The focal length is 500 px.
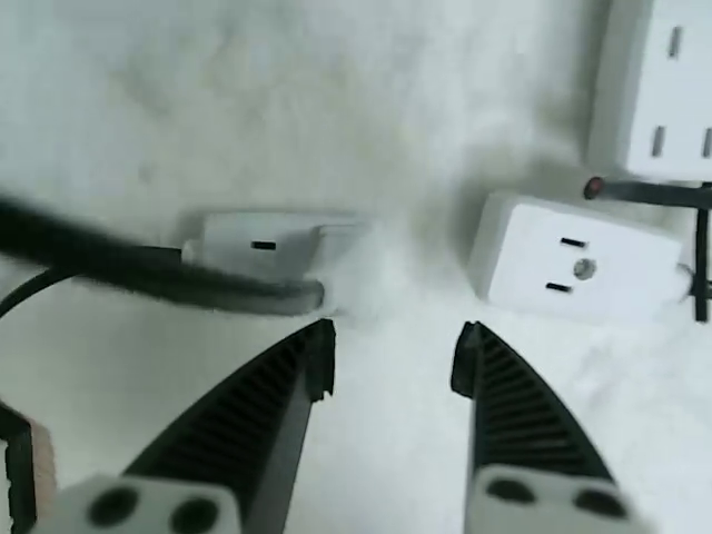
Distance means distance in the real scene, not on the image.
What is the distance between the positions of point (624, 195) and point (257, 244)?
103mm

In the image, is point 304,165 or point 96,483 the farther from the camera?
point 304,165

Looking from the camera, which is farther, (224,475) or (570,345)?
(570,345)

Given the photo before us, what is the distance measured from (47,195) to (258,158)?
0.224 feet

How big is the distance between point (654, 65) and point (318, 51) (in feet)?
0.282

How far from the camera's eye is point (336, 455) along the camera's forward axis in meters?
0.175

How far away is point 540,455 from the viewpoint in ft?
0.278

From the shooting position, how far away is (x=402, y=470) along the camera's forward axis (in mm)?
174

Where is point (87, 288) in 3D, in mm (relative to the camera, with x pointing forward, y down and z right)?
(165, 10, -85)

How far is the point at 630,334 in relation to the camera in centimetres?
15.8

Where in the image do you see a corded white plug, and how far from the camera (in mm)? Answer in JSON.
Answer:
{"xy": [273, 238], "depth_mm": 155}

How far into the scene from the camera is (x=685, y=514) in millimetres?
171

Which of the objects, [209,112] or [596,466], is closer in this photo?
[596,466]

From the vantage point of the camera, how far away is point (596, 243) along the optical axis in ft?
0.448

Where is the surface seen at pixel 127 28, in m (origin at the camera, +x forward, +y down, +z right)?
(0.148, -0.067, -0.065)

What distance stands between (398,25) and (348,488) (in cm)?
15.1

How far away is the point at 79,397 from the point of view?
0.174m

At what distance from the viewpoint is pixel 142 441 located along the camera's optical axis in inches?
6.99

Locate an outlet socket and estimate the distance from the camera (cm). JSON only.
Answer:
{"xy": [579, 261], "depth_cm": 14.0}
